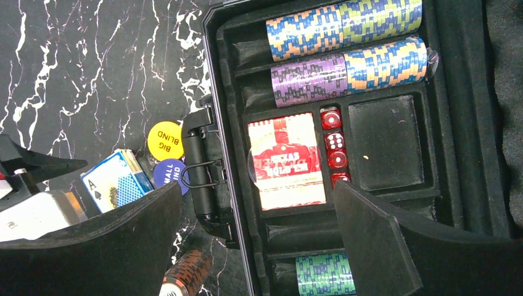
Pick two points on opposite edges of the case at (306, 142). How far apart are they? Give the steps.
Actual size ≈ 28.5 cm
Edge pixels: (186, 155), (497, 122)
Size in the image = √((497 - 186)² + (155 - 122)²) = 313 px
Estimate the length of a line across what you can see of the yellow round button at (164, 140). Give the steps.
Actual size ≈ 4.4 cm
Edge pixels: (162, 121), (167, 158)
Size in the image = √((167 - 162)² + (158 - 121)²) = 37 px
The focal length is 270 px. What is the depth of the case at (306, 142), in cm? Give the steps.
Distance from the camera = focal length · actual size / size in the image = 270 · 28.5 / 313 = 24.6 cm
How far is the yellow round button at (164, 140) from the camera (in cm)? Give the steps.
Distance from the camera = focal length · actual size / size in the image = 270 · 4.4 / 37 = 32.1 cm
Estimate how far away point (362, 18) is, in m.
0.232
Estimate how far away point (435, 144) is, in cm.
24.8
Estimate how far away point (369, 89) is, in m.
0.246
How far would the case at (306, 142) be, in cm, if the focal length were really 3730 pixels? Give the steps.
Distance from the camera = focal length · actual size / size in the image = 3730 · 28.5 / 313 = 339.6 cm
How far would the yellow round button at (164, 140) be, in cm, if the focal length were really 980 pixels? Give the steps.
Distance from the camera = focal length · actual size / size in the image = 980 · 4.4 / 37 = 116.5 cm
